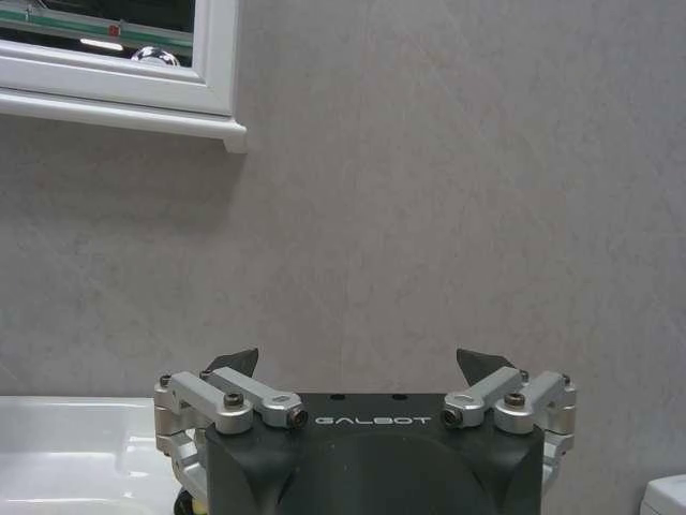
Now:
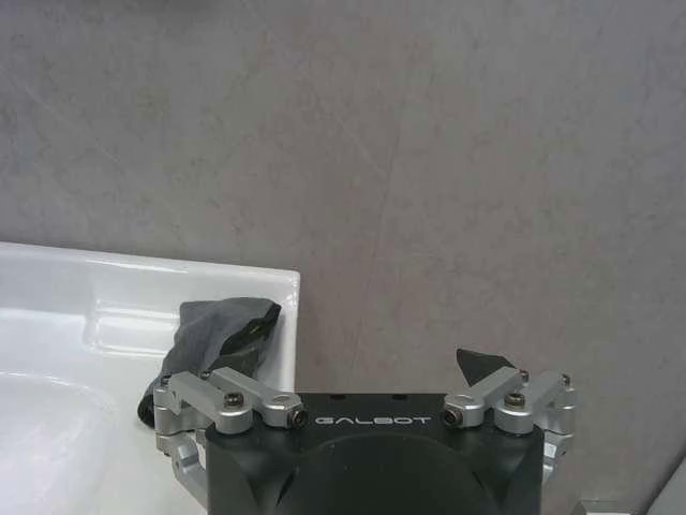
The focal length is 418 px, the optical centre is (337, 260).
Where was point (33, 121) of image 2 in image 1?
[97, 305]
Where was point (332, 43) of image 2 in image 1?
[297, 243]
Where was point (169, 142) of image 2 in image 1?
[189, 312]
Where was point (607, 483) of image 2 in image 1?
out of view
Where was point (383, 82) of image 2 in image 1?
[330, 263]
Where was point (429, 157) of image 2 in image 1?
[367, 307]
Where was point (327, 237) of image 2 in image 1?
[302, 371]
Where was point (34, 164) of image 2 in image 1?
[91, 335]
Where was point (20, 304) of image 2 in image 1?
[63, 447]
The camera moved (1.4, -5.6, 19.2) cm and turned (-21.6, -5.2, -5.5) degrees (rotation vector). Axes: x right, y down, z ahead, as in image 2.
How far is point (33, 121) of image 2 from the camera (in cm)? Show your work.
Same point in image 1: (97, 305)
Lens distortion: small
Corrected for the turn = (97, 305) rotated by (21.6, 5.2, 5.5) degrees = (141, 124)
Parallax in x = 141 − 33 = 108 px
Pixels from centre = 141 − 337 = -196 px
Depth = (focal length × move right − pixels from centre × move ahead) / parallax = (418 × 1.4 − (-196) × 19.2) / 108 = (585.2 − (-3763.2)) / 108 = 4348.4 / 108 = 40.3 cm
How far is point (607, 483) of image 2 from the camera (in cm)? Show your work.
Same point in image 1: out of view, so can't triangulate
Depth by eye ≈ 74.5 cm
